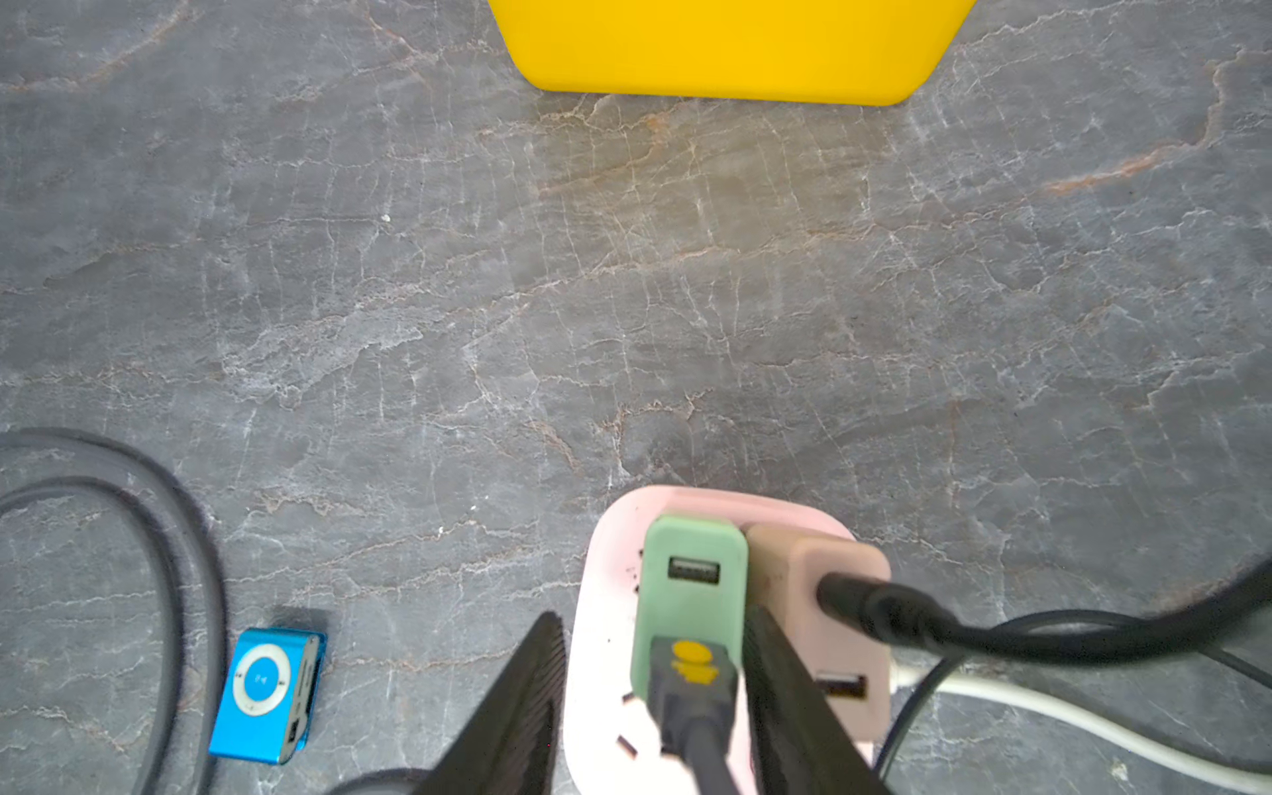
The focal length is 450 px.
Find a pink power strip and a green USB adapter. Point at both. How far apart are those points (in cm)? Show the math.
Pink power strip: at (598, 689), depth ≈ 14.0 cm
Green USB adapter: at (689, 592), depth ≈ 9.1 cm
Gap in the image plane ≈ 5.4 cm
Depth gap = 14.0 - 9.1 = 4.9 cm
Total distance = sqrt(gap in the image plane^2 + depth gap^2) = sqrt(5.4^2 + 4.9^2) = 7.3 cm
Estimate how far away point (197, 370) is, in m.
0.214
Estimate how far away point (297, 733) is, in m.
0.170
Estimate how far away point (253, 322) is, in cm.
21.7
